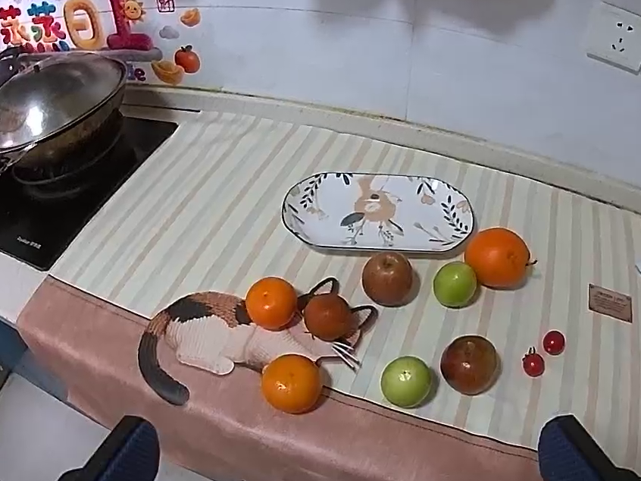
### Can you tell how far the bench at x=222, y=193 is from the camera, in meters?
Roughly 0.725 meters from the viewpoint.

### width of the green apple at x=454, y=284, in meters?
I'd put it at 0.058 meters.

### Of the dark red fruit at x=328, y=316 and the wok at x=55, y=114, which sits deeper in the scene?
Looks like the wok.

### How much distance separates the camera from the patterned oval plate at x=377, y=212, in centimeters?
I'd say 68.8 centimeters.

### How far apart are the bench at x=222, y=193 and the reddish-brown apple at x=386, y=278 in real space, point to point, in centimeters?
Straight line: 32.9 centimeters.

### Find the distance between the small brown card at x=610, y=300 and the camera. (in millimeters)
It's 601 millimeters away.

